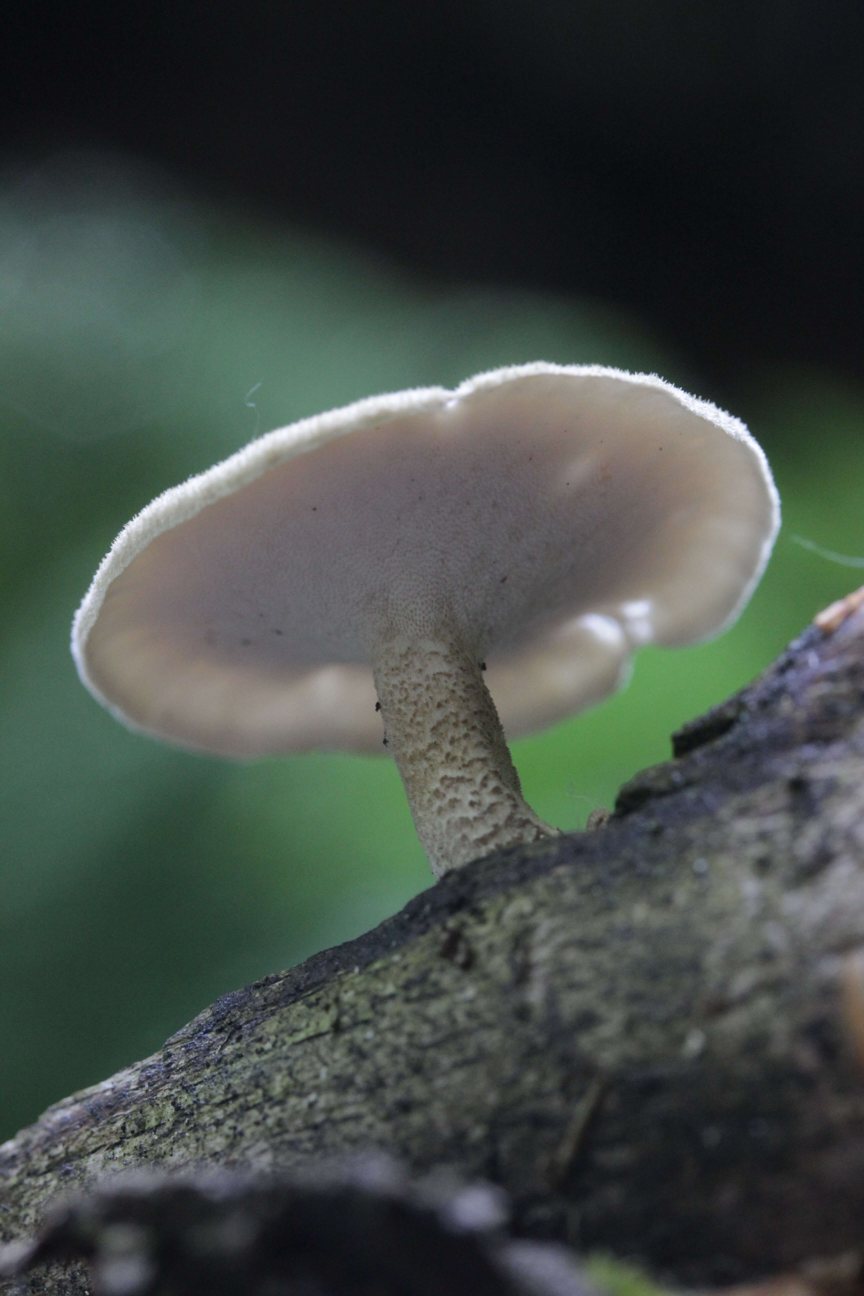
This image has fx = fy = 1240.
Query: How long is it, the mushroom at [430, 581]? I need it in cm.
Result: 4.9 centimetres.
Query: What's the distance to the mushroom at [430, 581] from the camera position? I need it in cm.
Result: 8.5 centimetres.
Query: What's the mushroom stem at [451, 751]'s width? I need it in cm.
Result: 0.7 centimetres.
